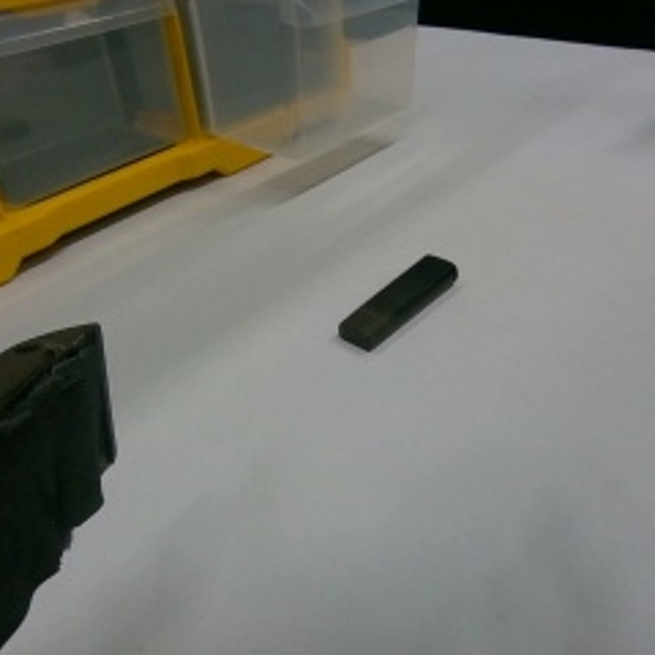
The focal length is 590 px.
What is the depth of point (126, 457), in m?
0.191
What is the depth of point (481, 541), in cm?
16.2
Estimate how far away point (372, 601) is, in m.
0.150
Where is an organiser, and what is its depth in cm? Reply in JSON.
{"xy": [304, 75], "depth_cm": 29.2}
